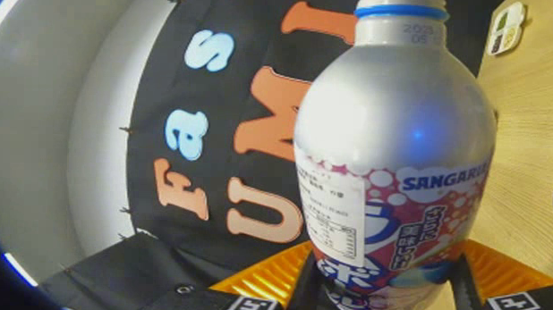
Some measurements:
The z-distance from the camera to the uncapped bottle at (x=393, y=162) is 6 centimeters.
From the look of it, pixel (x=425, y=287) is 10 centimeters from the camera.
The front-to-back separation from pixel (x=527, y=247) back to pixel (x=463, y=22) is 39 centimeters.
The picture puts pixel (x=165, y=263) at a depth of 103 centimeters.
